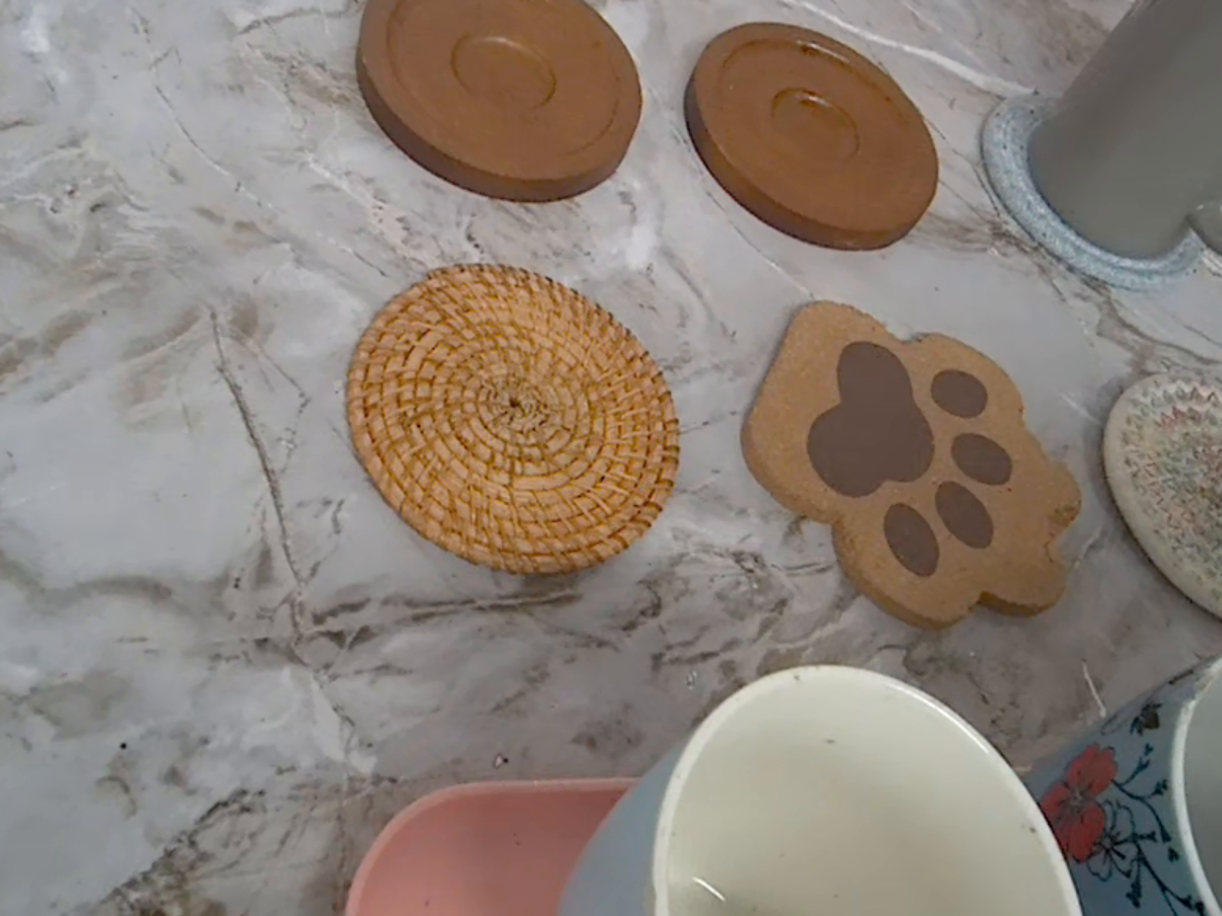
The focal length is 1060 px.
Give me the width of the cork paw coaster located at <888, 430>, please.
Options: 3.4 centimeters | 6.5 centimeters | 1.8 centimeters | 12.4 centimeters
12.4 centimeters
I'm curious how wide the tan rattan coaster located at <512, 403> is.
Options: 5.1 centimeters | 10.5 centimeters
10.5 centimeters
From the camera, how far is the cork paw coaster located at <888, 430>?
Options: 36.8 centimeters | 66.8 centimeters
36.8 centimeters
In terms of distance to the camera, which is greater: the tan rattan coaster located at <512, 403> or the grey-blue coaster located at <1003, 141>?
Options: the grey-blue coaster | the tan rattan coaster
the grey-blue coaster
